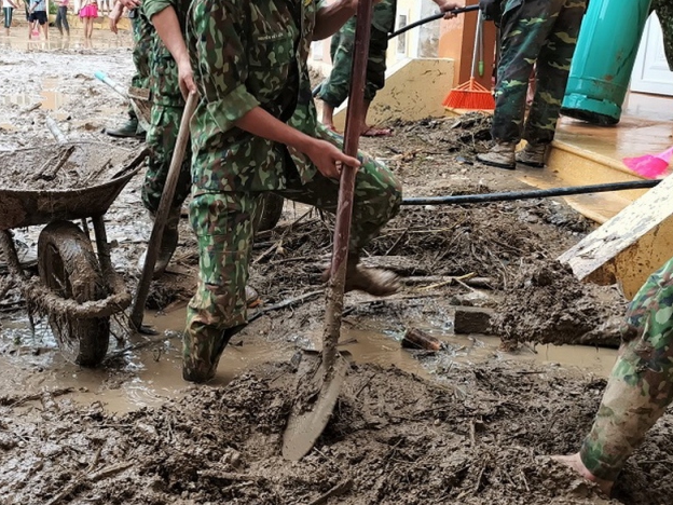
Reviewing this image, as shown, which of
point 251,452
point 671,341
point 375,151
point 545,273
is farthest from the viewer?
point 375,151

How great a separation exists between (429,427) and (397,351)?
0.94m

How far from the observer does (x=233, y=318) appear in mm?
3175

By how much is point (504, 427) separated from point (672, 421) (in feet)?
2.02

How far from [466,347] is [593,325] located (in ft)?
1.79

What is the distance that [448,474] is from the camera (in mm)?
2597

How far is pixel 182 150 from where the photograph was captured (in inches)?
138

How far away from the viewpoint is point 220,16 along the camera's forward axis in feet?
9.48

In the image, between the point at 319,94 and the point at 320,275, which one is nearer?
the point at 320,275

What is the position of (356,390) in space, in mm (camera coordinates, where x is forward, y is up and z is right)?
(3120, -490, 68)

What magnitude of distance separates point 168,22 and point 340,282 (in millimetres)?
1464

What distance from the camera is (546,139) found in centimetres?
615

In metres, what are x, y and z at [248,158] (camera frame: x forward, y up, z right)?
(3.11, 0.34, -0.32)

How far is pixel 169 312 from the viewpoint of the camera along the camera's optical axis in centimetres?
419

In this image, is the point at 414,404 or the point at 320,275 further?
the point at 320,275

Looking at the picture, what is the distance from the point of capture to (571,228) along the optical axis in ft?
16.9

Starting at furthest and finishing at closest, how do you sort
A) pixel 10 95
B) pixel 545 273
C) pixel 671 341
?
pixel 10 95 > pixel 545 273 > pixel 671 341

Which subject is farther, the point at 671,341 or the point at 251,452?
the point at 251,452

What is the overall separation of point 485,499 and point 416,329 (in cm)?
156

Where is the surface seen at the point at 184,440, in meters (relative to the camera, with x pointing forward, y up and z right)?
(2.75, -0.60, -0.48)

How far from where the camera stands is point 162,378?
3457 mm

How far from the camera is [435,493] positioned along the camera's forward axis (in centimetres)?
254

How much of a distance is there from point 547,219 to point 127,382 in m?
2.90
